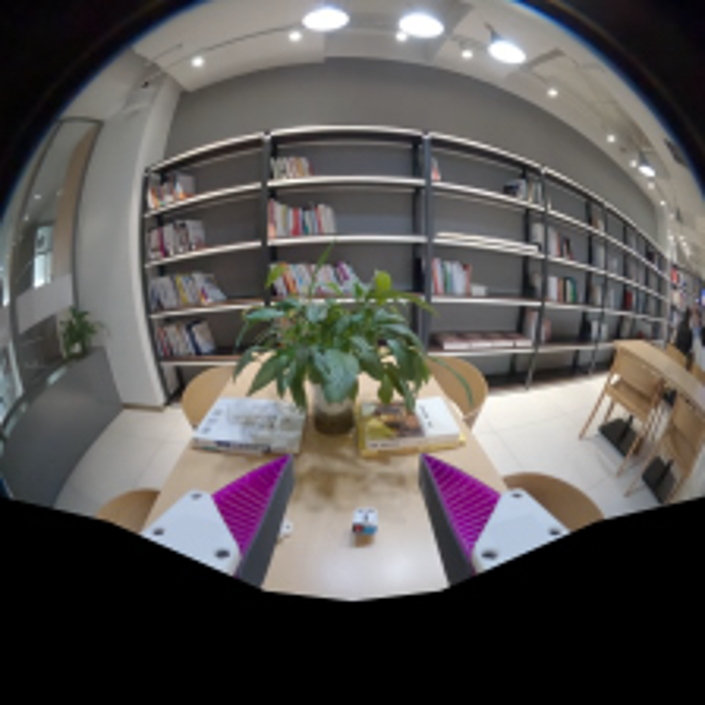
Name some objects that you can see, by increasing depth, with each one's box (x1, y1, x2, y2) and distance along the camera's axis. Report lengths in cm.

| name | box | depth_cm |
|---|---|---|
| wooden table | [148, 419, 507, 601] | 32.2 |
| small cube | [352, 507, 378, 535] | 34.1 |
| yellow book | [356, 397, 466, 456] | 56.5 |
| wooden chair | [183, 365, 233, 428] | 88.4 |
| wooden chair | [428, 356, 488, 428] | 95.6 |

